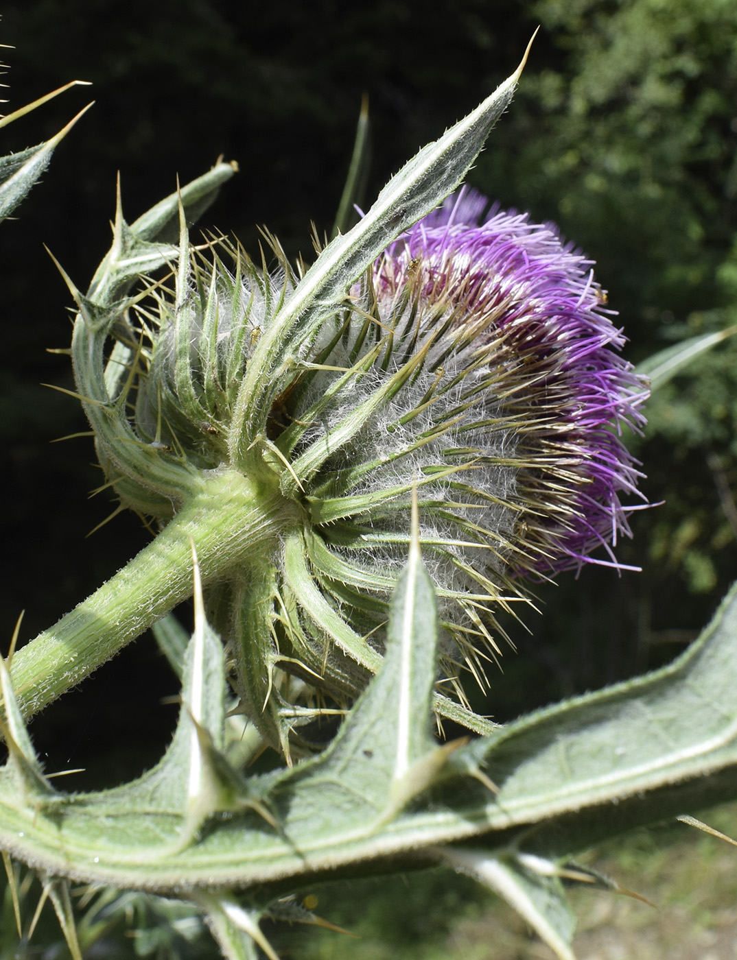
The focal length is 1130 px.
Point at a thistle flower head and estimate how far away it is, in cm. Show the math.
Position in the image: (389, 424)
Endpoints: (117, 463), (643, 398)
Apparent span = sqrt((643 - 117)^2 + (463 - 398)^2) = 530 px
Actual span: about 5.5 cm
Distance from the camera = focal length * actual span / apparent span = 1130 * 5.5 / 530 = 11.7 cm
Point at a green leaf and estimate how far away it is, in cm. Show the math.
Position in the image: (357, 257)
Endpoints: (230, 450), (527, 53)
Apparent span = sqrt((527 - 230)^2 + (450 - 53)^2) = 496 px
Actual span: about 4.4 cm
Distance from the camera = focal length * actual span / apparent span = 1130 * 4.4 / 496 = 10.0 cm
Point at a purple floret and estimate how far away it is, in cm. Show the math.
Position in the image: (542, 366)
Endpoints: (464, 187), (619, 568)
Apparent span = sqrt((619 - 464)^2 + (568 - 187)^2) = 411 px
Actual span: about 4.7 cm
Distance from the camera = focal length * actual span / apparent span = 1130 * 4.7 / 411 = 12.9 cm
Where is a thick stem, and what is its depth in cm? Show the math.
Position in the image: (153, 583)
Endpoints: (16, 693), (272, 492)
Apparent span = sqrt((272 - 16)^2 + (693 - 492)^2) = 325 px
Actual span: about 3.0 cm
Distance from the camera = focal length * actual span / apparent span = 1130 * 3.0 / 325 = 10.4 cm
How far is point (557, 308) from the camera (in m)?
0.130
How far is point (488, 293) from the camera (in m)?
0.128
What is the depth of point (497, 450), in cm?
12.2
